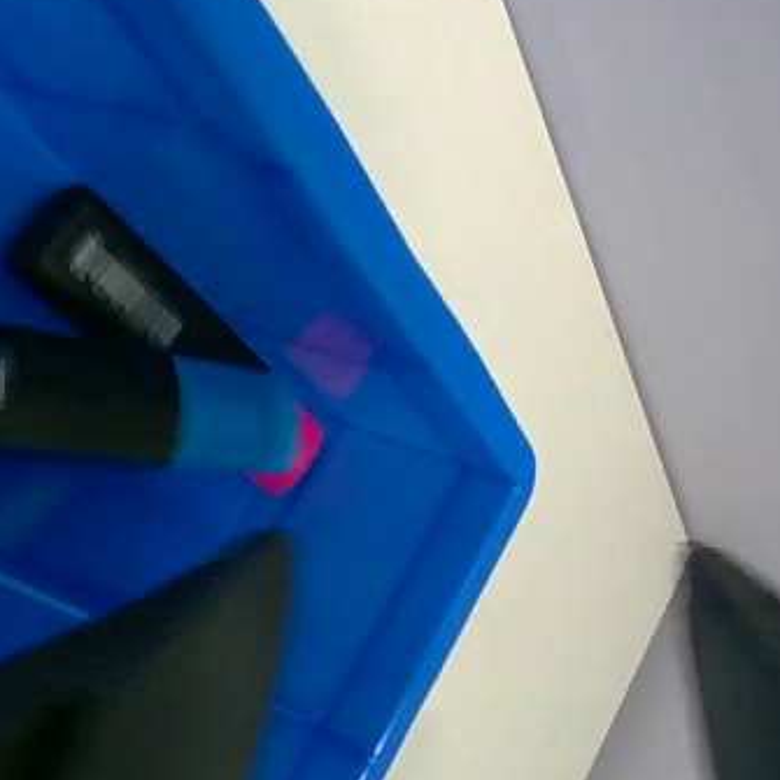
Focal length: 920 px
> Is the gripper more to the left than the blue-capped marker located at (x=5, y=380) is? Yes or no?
no
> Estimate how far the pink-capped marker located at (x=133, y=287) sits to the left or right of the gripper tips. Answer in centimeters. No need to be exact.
8 left
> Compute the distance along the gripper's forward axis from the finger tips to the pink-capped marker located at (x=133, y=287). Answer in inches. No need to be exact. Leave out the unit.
3
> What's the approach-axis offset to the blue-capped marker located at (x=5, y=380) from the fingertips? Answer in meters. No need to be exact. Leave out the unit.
0.04
